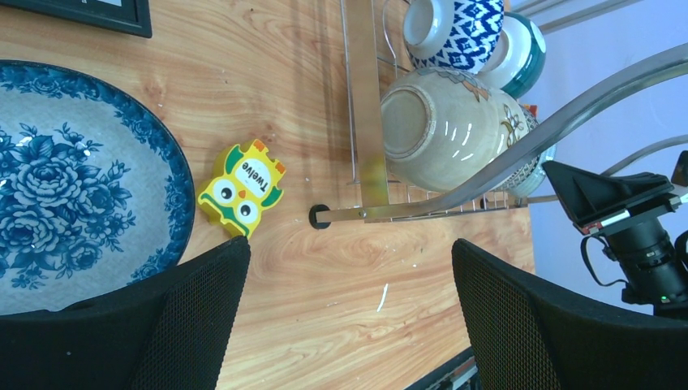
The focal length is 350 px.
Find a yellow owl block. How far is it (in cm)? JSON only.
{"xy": [242, 192], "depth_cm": 25.5}
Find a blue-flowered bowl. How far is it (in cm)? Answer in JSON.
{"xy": [452, 28], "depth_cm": 33.2}
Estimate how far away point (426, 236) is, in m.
0.466
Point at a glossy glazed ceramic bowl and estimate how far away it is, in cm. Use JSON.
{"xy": [512, 71], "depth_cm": 41.6}
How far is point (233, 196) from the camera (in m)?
0.250
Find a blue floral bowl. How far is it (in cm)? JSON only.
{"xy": [96, 183], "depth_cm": 19.4}
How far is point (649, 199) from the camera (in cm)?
37.9
